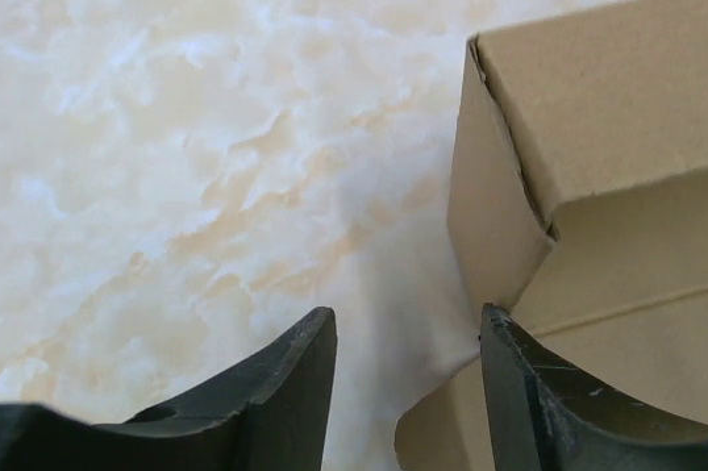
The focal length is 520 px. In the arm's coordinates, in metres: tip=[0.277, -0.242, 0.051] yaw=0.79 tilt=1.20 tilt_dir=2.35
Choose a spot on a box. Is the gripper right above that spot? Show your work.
Box: pixel (634, 199)
Going straight down, the gripper lands at: (405, 341)
Offset right in the image ≈ 0.045 m
Offset up in the image ≈ 0.013 m
Image right, in the arm's axes = (cos(yaw), sin(yaw)) = (cos(0.79), sin(0.79)) = (0.704, 0.710)
Image up, in the arm's axes = (-sin(yaw), cos(yaw)) = (-0.710, 0.704)
Move = offset right * image right + offset up * image up = 0.045 * (0.704, 0.710) + 0.013 * (-0.710, 0.704) = (0.022, 0.041) m
Goal = tip + move = (0.277, -0.242) + (0.022, 0.041) = (0.299, -0.201) m
Distance to move = sqrt(0.022^2 + 0.041^2) = 0.047 m
Lined up (within 0.02 m)? 0.047 >= 0.02, so no
